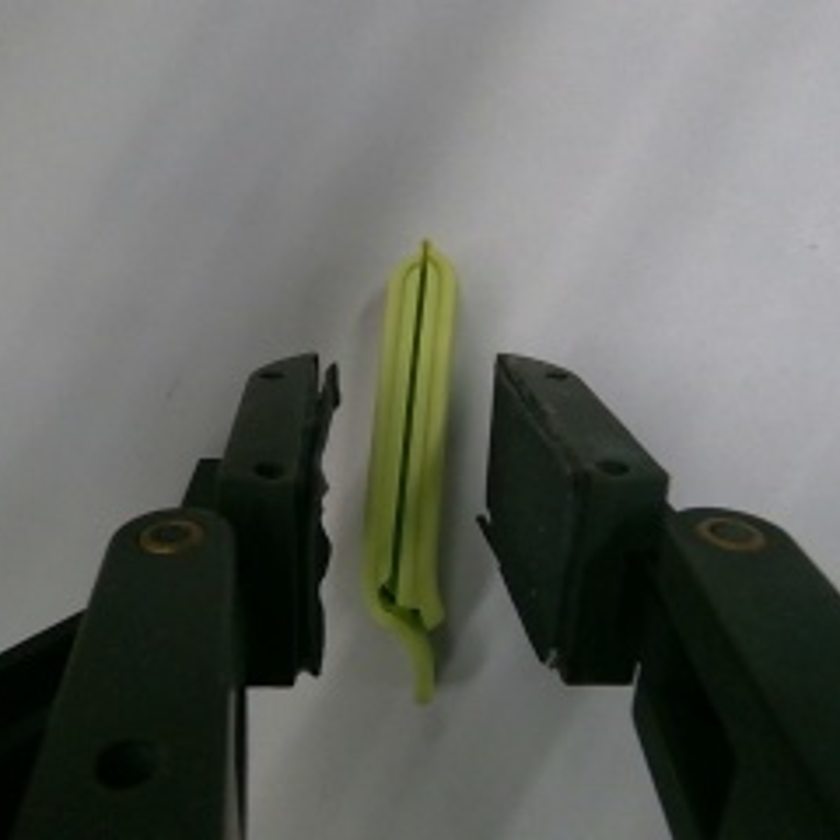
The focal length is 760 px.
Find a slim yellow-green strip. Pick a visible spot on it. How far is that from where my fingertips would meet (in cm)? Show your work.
Where the fingertips would meet: pixel (422, 470), depth ≈ 11.4 cm
Slim yellow-green strip: pixel (411, 435), depth ≈ 10.1 cm
Forward = object depth - fingertip depth = 10.1 - 11.4 = -1.3 cm
Right of the fingertips ≈ -0.2 cm
Down from the fingertips ≈ -0.5 cm
Straight-line distance = sqrt(forward^2 + right^2 + down^2) = sqrt((-1.3)^2 + (-0.2)^2 + (-0.5)^2) = 1.4 cm
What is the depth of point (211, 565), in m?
0.07
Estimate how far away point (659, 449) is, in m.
0.12
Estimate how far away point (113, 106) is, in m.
0.14
